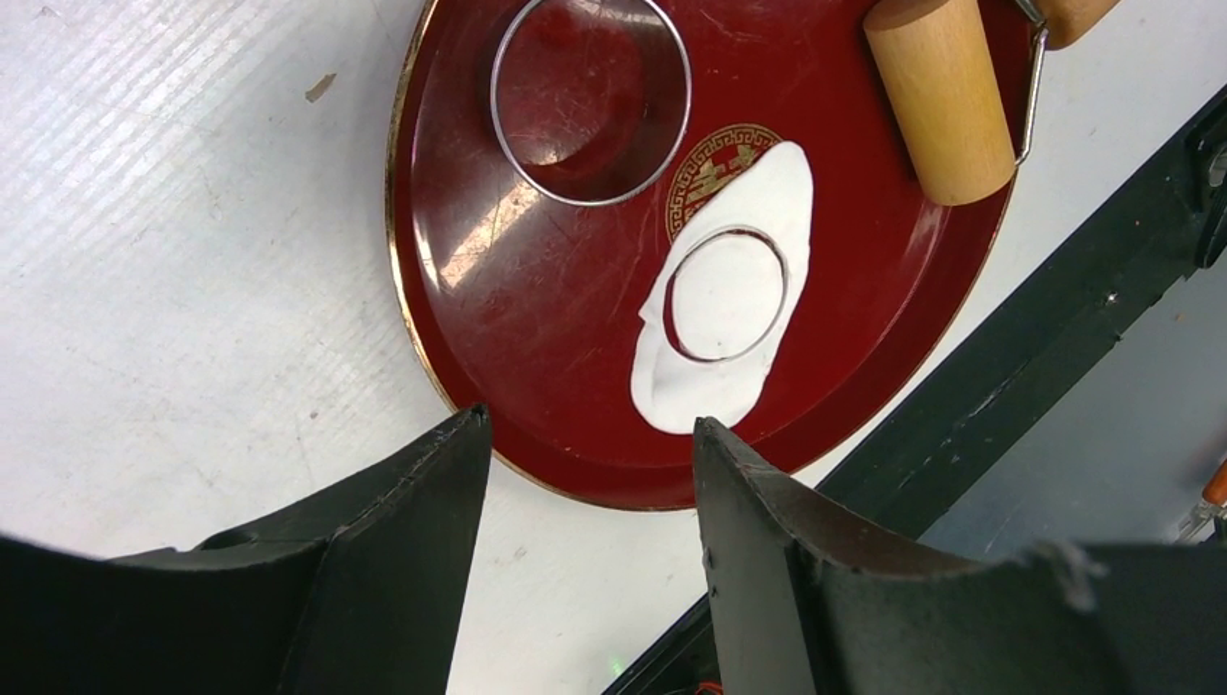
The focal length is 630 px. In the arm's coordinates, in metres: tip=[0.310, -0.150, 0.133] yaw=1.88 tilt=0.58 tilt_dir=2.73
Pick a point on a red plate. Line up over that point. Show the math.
Red plate: at (525, 271)
Where the gripper would land: (481, 273)
Gap right in the picture ≈ 0.018 m
Gap up in the picture ≈ -0.002 m
Picture right, in the arm's axes = (cos(yaw), sin(yaw)) = (cos(1.88), sin(1.88)) = (-0.304, 0.953)
Picture up, in the arm's axes = (-sin(yaw), cos(yaw)) = (-0.953, -0.304)
Move = gap right × picture right + gap up × picture up = 0.018 × (-0.304, 0.953) + (-0.002) × (-0.953, -0.304) = (-0.004, 0.018) m
New position = tip + move = (0.310, -0.150) + (-0.004, 0.018) = (0.306, -0.132) m
Length of the move = √((-0.004)² + 0.018²) = 0.018 m
Lined up before moving (within 0.02 m)? 0.018 < 0.02, so yes
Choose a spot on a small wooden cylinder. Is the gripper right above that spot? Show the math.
Small wooden cylinder: at (926, 32)
Where the gripper would land: (481, 273)
Gap right in the picture ≈ 0.172 m
Gap up in the picture ≈ 0.086 m
Picture right, in the arm's axes = (cos(yaw), sin(yaw)) = (cos(1.88), sin(1.88)) = (-0.304, 0.953)
Picture up, in the arm's axes = (-sin(yaw), cos(yaw)) = (-0.953, -0.304)
Move = gap right × picture right + gap up × picture up = 0.172 × (-0.304, 0.953) + 0.086 × (-0.953, -0.304) = (-0.134, 0.138) m
New position = tip + move = (0.310, -0.150) + (-0.134, 0.138) = (0.176, -0.012) m
Length of the move = √((-0.134)² + 0.138²) = 0.192 m
Lined up (within 0.02 m)? 0.192 ≥ 0.02, so no
